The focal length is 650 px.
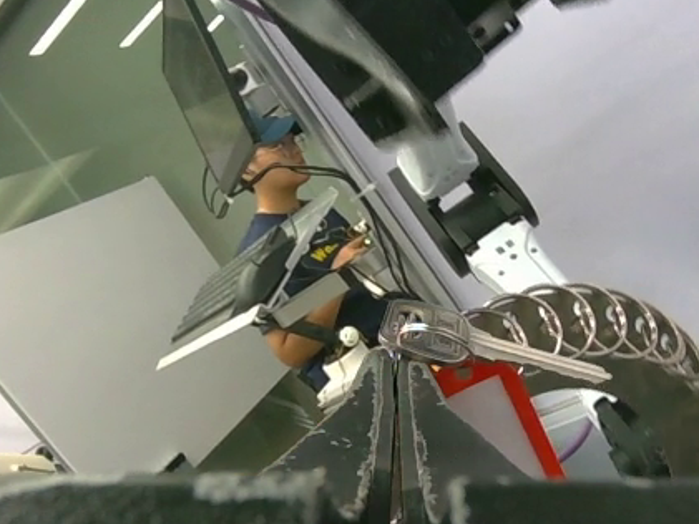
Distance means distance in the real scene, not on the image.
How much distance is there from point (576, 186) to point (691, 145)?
0.126 meters

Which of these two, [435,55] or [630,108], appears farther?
[630,108]

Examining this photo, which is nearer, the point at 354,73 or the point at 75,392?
the point at 354,73

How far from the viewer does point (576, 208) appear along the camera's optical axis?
0.733 meters

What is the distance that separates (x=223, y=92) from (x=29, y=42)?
2699mm

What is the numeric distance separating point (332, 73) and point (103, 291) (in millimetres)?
2273

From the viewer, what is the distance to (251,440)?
282.1 cm

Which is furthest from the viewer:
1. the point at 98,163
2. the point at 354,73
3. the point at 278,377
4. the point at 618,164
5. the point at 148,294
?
the point at 98,163

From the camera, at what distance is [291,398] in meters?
2.912

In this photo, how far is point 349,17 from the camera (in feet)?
0.809

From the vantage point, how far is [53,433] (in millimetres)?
2014

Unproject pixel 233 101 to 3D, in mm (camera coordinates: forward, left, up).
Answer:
(668, 115, 161)

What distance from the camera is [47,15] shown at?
2855mm

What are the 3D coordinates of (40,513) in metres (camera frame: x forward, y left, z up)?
(0.035, 0.016, -0.013)

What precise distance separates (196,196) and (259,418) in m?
1.010

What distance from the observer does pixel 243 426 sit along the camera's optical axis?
2812 mm

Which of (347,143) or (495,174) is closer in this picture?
(495,174)

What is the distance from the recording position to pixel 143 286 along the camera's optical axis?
2490 mm

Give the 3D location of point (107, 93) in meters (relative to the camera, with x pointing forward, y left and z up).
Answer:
(2.881, 1.030, 0.719)

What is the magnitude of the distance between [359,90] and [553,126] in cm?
50.5

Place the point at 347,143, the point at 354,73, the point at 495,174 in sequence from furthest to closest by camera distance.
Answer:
1. the point at 347,143
2. the point at 495,174
3. the point at 354,73

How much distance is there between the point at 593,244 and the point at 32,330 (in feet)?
6.212

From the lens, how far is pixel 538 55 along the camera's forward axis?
68.8 centimetres
